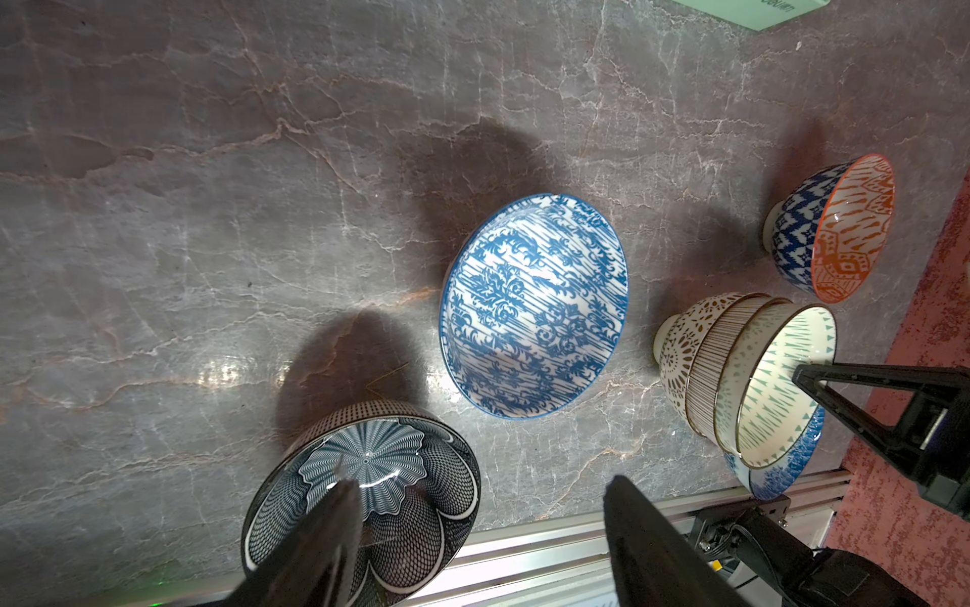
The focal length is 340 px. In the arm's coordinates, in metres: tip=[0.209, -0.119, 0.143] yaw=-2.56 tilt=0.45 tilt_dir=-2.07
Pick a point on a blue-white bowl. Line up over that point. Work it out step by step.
Blue-white bowl: at (533, 294)
Spot straight below the gripper: (396, 333)
Offset right in the picture: about 0.092 m
Offset up in the picture: about 0.018 m
Picture right, in the arm's axes = (cos(yaw), sin(yaw)) = (cos(-2.56), sin(-2.56)) = (-0.836, -0.549)
Picture up, in the arm's axes = (-sin(yaw), cos(yaw)) = (0.549, -0.836)
Move = offset right * picture right + offset up * picture up = 0.092 * (-0.836, -0.549) + 0.018 * (0.549, -0.836) = (-0.067, -0.066) m
New position = tip + move = (0.209, -0.119) + (-0.067, -0.066) = (0.142, -0.185) m
Length of the move = sqrt((-0.067)^2 + (-0.066)^2) = 0.094 m
Lined up before moving (within 0.02 m)? 0.094 >= 0.02, so no
